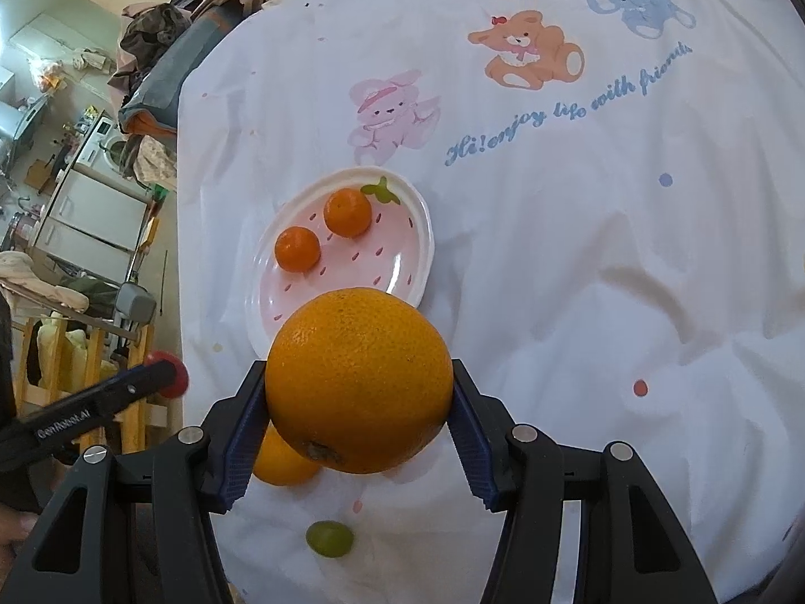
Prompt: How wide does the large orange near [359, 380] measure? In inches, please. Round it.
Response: approximately 2 inches

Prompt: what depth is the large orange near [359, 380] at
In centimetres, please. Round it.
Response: approximately 8 centimetres

